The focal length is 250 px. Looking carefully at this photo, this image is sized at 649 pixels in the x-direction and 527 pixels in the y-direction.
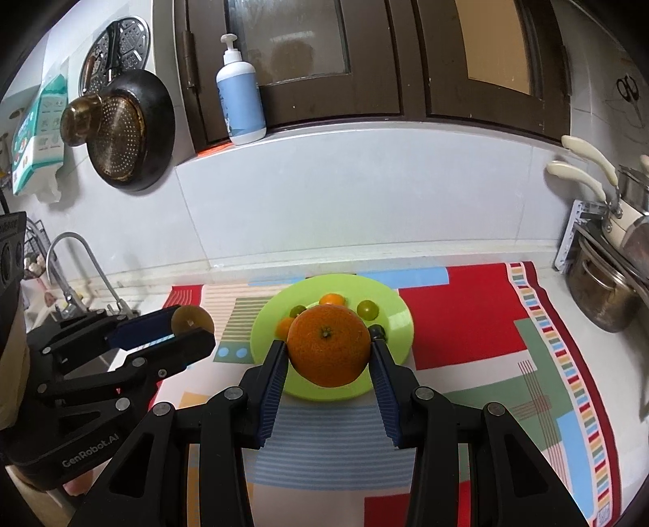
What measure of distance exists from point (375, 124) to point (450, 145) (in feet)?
0.371

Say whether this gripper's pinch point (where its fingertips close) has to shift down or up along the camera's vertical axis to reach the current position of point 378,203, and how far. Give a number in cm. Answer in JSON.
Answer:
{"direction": "up", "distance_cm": 14.9}

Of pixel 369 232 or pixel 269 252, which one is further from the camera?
pixel 269 252

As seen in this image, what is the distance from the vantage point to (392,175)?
12.84 inches

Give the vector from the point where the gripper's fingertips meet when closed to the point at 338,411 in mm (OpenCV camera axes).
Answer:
(10, 109, 119)

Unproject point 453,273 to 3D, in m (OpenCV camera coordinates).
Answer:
(0.210, -0.009, 0.384)

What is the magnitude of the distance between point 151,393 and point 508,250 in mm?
511

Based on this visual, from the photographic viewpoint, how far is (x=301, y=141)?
30.2 centimetres

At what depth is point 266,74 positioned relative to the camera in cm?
29.8

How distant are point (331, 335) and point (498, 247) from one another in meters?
0.412

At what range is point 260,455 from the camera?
0.691 feet

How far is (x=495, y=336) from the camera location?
289 mm

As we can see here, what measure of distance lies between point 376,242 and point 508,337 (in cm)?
25.6

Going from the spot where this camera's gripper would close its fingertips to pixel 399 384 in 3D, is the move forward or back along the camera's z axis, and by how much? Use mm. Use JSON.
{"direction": "back", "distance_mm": 46}

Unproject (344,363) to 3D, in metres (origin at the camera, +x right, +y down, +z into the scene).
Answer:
(0.007, 0.037, 0.107)

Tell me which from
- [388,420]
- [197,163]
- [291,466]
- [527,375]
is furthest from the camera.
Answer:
[197,163]

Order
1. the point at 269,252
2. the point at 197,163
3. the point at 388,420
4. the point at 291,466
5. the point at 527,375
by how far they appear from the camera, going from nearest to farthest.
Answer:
the point at 388,420, the point at 291,466, the point at 527,375, the point at 197,163, the point at 269,252

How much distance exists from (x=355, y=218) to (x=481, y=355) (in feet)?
0.883

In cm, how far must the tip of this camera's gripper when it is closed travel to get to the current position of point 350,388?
15.1

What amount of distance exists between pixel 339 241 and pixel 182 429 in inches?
14.23

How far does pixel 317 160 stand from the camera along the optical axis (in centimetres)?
31.9

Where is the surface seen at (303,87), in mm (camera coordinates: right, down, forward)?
(-39, -298, 303)

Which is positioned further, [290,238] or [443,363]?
[290,238]

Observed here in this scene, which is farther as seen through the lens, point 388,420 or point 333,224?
point 333,224

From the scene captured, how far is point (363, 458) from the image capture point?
0.660 ft

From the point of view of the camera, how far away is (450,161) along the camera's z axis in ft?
0.994

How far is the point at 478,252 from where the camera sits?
1.239ft
